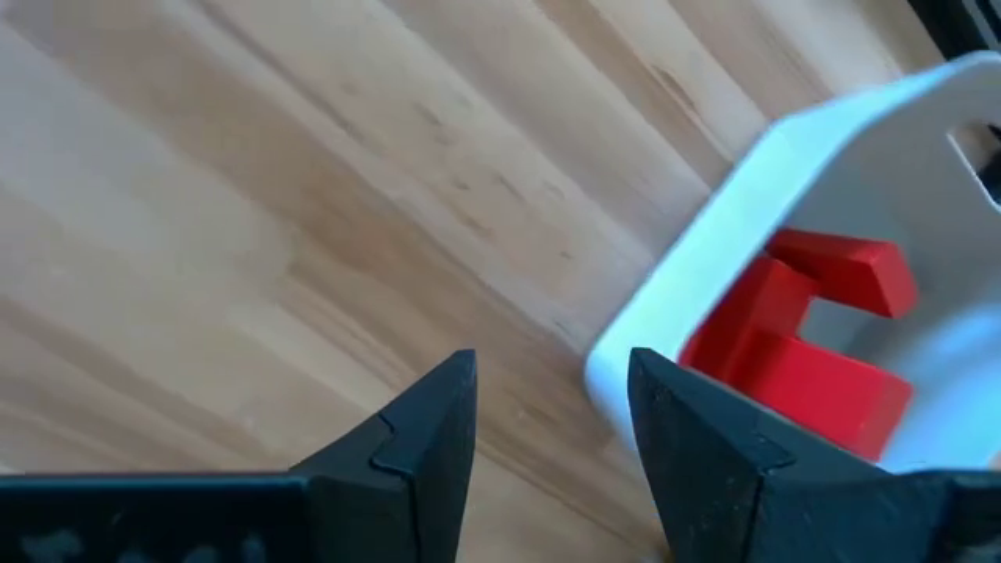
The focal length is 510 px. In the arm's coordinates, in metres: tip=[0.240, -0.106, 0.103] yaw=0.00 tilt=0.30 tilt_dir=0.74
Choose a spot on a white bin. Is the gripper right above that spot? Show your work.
White bin: pixel (856, 171)
Going straight down, the gripper lands at: (475, 282)
Gap right in the image ≈ 0.200 m
Gap up in the image ≈ 0.051 m
Image right, in the arm's axes = (cos(yaw), sin(yaw)) = (cos(0.00), sin(0.00)) = (1.000, 0.000)
Image up, in the arm's axes = (-sin(yaw), cos(yaw)) = (0.000, 1.000)
Move = gap right · image right + gap up · image up = 0.200 · (1.000, 0.000) + 0.051 · (0.000, 1.000) = (0.200, 0.051) m
Goal = tip + move = (0.240, -0.106) + (0.200, 0.051) = (0.440, -0.055) m
Length of the move = √(0.200² + 0.051²) = 0.206 m
Lined up (within 0.02 m)? 0.206 ≥ 0.02, so no
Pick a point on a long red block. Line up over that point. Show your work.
Long red block: pixel (856, 266)
Going straight down, the gripper lands at: (475, 282)
Gap right in the image ≈ 0.153 m
Gap up in the image ≈ 0.009 m
Image right, in the arm's axes = (cos(yaw), sin(yaw)) = (cos(0.00), sin(0.00)) = (1.000, 0.000)
Image up, in the arm's axes = (-sin(yaw), cos(yaw)) = (0.000, 1.000)
Move = gap right · image right + gap up · image up = 0.153 · (1.000, 0.000) + 0.009 · (0.000, 1.000) = (0.153, 0.009) m
Goal = tip + move = (0.240, -0.106) + (0.153, 0.009) = (0.393, -0.097) m
Length of the move = √(0.153² + 0.009²) = 0.153 m
Lined up already (within 0.02 m)? 0.153 ≥ 0.02, so no
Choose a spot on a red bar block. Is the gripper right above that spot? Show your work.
Red bar block: pixel (842, 398)
Going straight down, the gripper lands at: (475, 282)
Gap right in the image ≈ 0.123 m
Gap up in the image ≈ -0.035 m
Image right, in the arm's axes = (cos(yaw), sin(yaw)) = (cos(0.00), sin(0.00)) = (1.000, 0.000)
Image up, in the arm's axes = (-sin(yaw), cos(yaw)) = (0.000, 1.000)
Move = gap right · image right + gap up · image up = 0.123 · (1.000, 0.000) + (-0.035) · (0.000, 1.000) = (0.123, -0.035) m
Goal = tip + move = (0.240, -0.106) + (0.123, -0.035) = (0.363, -0.141) m
Length of the move = √(0.123² + (-0.035)²) = 0.128 m
Lined up (within 0.02 m)? 0.128 ≥ 0.02, so no
